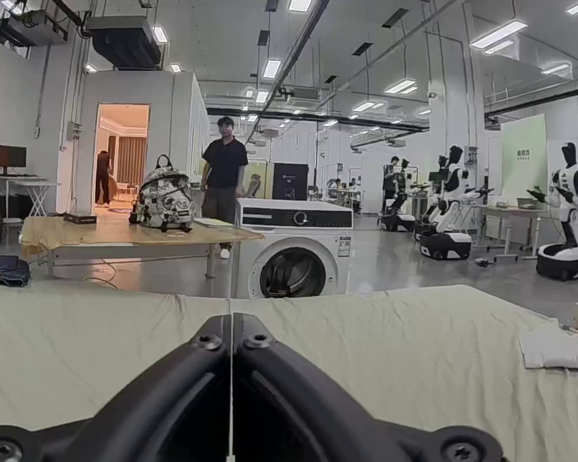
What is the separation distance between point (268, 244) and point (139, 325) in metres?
0.919

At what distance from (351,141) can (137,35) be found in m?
5.627

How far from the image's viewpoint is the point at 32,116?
4636 mm

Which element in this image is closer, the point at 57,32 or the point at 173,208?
the point at 173,208

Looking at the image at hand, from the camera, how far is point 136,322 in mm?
820

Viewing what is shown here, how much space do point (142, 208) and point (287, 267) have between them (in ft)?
2.726

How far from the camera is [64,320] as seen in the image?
72.5cm

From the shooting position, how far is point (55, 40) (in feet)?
13.909

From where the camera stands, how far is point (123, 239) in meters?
1.120

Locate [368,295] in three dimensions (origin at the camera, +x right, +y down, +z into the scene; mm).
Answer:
(303, 248, 1236)

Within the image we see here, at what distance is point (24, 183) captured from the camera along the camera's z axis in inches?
154.34

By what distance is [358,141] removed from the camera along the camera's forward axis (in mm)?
8018

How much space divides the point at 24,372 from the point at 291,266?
1445 mm

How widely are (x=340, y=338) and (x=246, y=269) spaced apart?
0.880m

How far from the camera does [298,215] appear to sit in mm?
1682

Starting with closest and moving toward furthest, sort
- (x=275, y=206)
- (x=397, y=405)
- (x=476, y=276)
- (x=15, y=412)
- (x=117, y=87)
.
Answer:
(x=15, y=412), (x=397, y=405), (x=275, y=206), (x=476, y=276), (x=117, y=87)

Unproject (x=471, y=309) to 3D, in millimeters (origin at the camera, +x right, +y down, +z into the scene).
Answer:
(646, 294, 1065)

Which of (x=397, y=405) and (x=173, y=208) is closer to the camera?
(x=397, y=405)

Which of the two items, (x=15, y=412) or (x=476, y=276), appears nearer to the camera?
(x=15, y=412)

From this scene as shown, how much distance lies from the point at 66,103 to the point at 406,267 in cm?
635.7

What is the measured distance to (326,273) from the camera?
1.778 meters

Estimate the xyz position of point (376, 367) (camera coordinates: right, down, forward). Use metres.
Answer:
(0.213, 0.324, 0.740)

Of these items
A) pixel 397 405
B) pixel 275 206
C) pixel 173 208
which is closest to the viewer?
pixel 397 405
